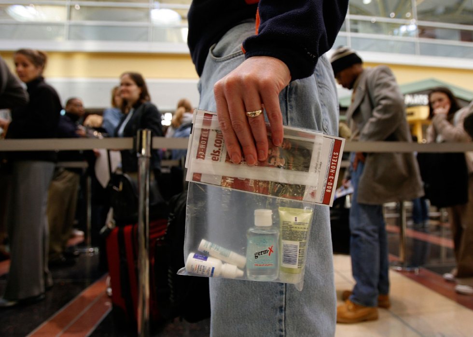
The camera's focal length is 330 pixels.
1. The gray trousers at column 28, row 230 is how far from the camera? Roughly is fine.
about 2.2 m
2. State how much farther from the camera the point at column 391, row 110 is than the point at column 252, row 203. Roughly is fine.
about 1.2 m
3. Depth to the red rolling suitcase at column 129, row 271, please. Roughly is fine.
about 1.8 m
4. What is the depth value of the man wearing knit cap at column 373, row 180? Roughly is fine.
about 2.0 m
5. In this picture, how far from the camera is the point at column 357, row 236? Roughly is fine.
about 2.0 m
